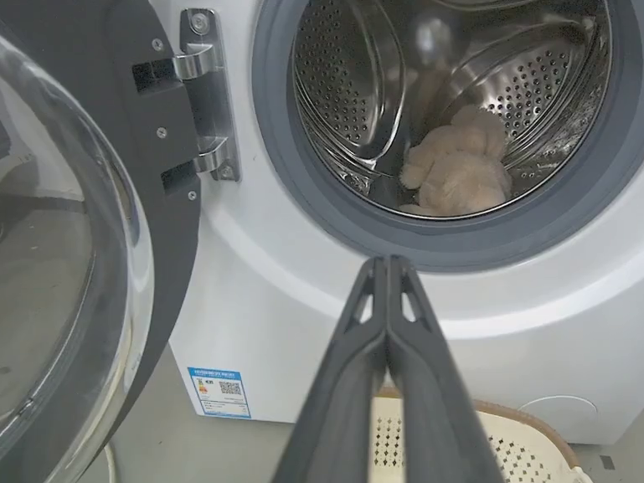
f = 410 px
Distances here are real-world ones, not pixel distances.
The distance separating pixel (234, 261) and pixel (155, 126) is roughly 16.7 cm.
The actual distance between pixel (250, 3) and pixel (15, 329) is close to 27.4 cm.
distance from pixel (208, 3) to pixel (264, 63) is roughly 5.5 cm
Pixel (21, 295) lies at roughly 28.3 cm from the camera.
